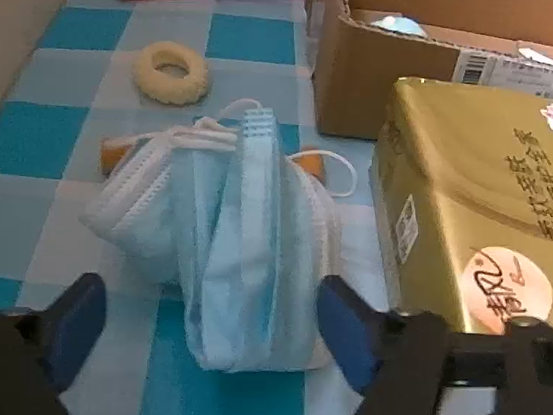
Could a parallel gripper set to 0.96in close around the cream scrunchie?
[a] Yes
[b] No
[b]
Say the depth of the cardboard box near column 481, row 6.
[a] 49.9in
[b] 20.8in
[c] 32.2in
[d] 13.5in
[d]
